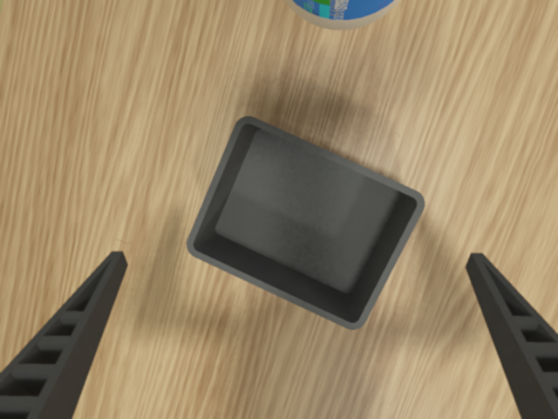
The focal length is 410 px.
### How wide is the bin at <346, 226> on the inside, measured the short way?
roughly 5.7 cm

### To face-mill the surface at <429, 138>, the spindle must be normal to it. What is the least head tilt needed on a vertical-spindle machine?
roughly 0°

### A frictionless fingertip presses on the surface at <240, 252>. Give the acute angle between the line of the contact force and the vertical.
roughly 90°

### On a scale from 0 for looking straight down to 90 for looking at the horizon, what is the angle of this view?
roughly 10°

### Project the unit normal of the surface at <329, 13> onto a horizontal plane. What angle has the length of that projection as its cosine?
roughly 0°

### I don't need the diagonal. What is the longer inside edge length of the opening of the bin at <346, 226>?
roughly 7.6 cm

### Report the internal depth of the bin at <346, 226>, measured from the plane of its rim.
roughly 3.7 cm

